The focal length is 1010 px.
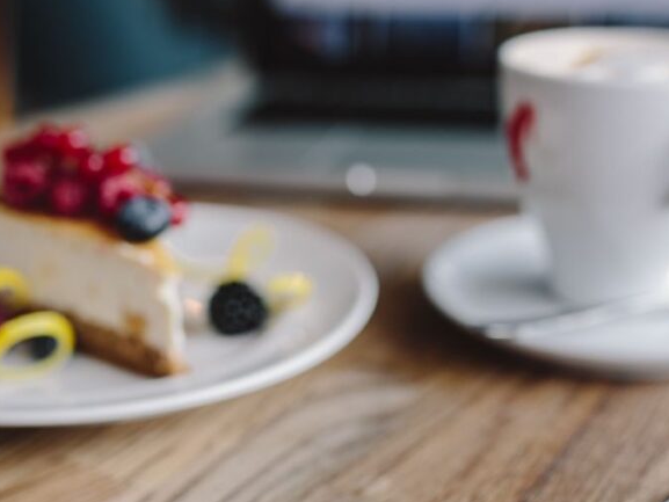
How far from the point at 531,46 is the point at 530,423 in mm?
251

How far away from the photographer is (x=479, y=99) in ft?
3.48

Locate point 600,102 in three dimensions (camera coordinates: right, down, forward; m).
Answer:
(0.14, -0.08, 0.53)

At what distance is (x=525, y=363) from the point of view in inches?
21.1

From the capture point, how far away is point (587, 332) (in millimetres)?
544

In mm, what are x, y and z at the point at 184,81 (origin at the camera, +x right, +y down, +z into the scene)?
(-194, -220, 1323)

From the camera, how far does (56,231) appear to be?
1.93ft

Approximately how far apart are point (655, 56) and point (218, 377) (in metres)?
0.32

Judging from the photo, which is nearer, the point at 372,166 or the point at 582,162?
the point at 582,162

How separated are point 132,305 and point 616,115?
0.27m

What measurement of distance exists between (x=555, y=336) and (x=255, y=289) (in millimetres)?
167

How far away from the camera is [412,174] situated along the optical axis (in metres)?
0.83

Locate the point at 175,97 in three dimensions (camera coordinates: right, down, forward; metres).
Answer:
(-0.19, -0.18, 1.21)

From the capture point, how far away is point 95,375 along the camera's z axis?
1.67ft

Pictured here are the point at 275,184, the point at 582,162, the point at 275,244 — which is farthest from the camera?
the point at 275,184

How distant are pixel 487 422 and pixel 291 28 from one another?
0.68 metres

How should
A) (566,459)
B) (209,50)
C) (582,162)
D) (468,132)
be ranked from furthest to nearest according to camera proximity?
1. (209,50)
2. (468,132)
3. (582,162)
4. (566,459)

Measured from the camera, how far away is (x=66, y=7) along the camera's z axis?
243 cm

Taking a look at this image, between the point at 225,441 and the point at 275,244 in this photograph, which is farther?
the point at 275,244

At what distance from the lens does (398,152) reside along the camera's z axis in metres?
0.92

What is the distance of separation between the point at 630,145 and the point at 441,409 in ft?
0.57

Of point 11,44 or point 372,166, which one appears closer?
point 372,166

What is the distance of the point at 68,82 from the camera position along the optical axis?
2526mm
